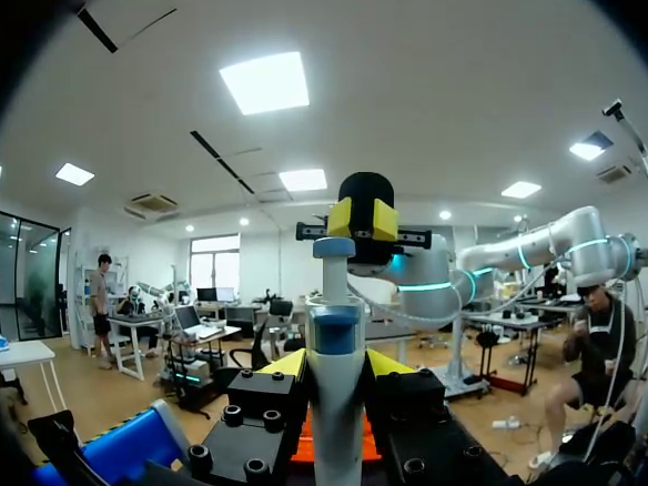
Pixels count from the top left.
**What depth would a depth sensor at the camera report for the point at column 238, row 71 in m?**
Roughly 1.25 meters from the viewpoint.

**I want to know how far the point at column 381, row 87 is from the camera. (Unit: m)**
It's about 1.57 meters away.

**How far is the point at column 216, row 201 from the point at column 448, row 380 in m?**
4.25 meters or so.

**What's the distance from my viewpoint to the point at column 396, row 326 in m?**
2.02 meters, roughly.

